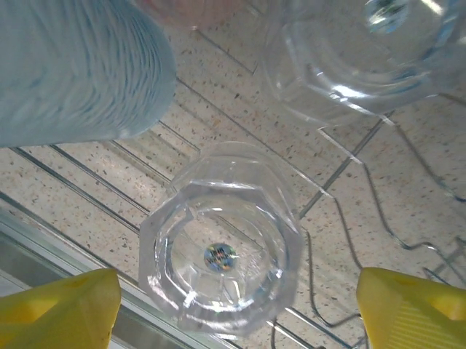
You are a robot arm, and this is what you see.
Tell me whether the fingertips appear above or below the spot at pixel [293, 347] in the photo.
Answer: Above
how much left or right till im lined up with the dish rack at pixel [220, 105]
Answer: Left 1.2 cm
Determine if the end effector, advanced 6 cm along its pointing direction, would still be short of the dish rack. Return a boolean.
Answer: True
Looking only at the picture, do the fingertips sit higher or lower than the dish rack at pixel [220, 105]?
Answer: Lower
